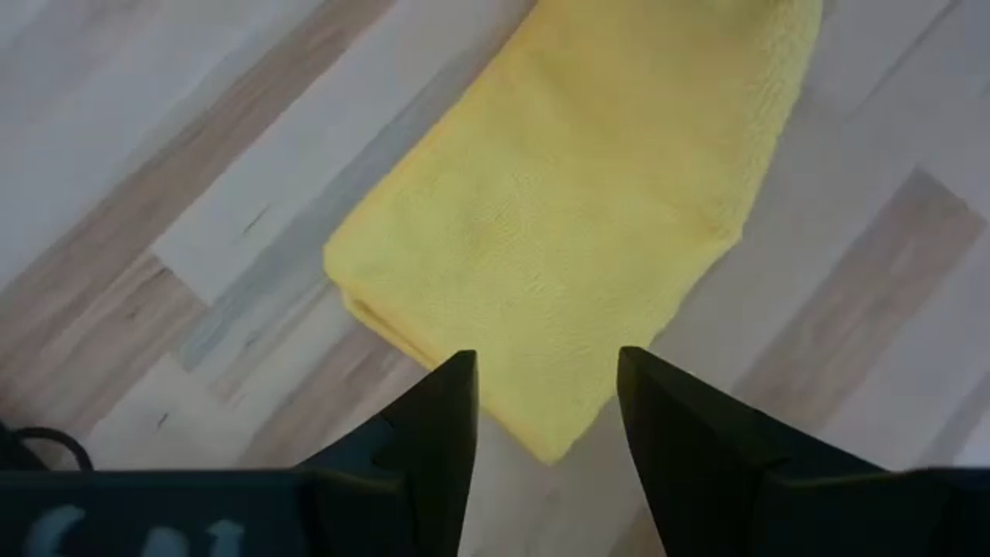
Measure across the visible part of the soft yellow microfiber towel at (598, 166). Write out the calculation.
True size ≈ 14.8 cm
Edge pixels: (483, 75), (714, 259)
Apparent size = √((714 - 483)² + (259 - 75)²) = 295 px
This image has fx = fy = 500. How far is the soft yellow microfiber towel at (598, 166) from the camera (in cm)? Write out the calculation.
Distance from the camera = focal length × true size / apparent size = 500 × 14.8 / 295 = 25.1 cm
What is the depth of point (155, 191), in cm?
25.1
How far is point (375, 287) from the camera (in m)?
0.247
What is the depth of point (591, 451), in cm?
24.3
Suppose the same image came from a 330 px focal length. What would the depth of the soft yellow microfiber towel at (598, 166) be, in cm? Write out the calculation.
Distance from the camera = focal length × true size / apparent size = 330 × 14.8 / 295 = 16.6 cm
